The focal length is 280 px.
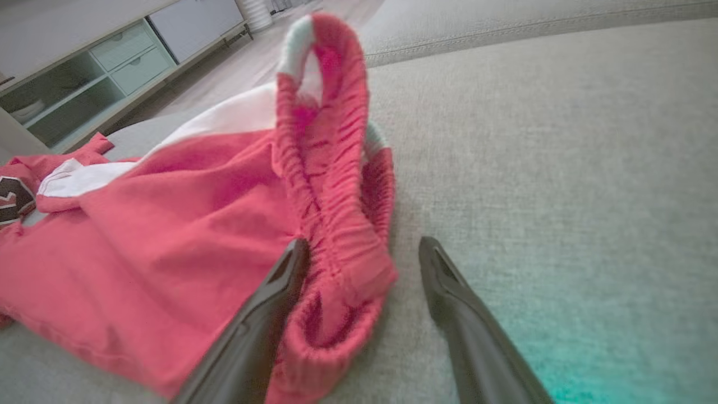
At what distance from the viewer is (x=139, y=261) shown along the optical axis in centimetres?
10.9

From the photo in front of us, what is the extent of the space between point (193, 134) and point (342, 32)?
10.2 cm

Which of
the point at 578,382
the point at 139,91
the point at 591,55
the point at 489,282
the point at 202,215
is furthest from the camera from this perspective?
the point at 139,91

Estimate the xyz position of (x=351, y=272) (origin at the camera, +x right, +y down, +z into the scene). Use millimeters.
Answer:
(-2, 15, 84)

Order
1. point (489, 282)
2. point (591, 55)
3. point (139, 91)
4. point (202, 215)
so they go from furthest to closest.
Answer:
point (139, 91), point (591, 55), point (202, 215), point (489, 282)

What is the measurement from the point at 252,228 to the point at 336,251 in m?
0.046

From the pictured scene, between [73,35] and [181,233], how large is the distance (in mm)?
2558

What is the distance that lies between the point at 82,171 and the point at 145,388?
188mm

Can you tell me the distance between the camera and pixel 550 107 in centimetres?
13.5

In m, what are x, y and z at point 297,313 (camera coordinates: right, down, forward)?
(-0.019, 0.027, 0.084)

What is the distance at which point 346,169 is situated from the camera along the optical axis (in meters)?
0.095

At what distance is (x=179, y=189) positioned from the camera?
0.129m

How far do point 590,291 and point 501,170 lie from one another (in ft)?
0.186

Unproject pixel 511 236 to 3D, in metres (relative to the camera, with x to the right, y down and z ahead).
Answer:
(0.053, 0.004, 0.096)

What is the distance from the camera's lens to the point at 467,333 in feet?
0.221

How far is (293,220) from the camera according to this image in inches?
4.48

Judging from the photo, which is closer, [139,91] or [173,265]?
[173,265]

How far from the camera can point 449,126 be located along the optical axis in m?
0.146

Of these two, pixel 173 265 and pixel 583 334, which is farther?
pixel 173 265

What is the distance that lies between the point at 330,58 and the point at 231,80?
2.100 m

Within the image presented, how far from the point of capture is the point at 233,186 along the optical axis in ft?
0.423

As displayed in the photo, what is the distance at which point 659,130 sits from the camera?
10.7cm
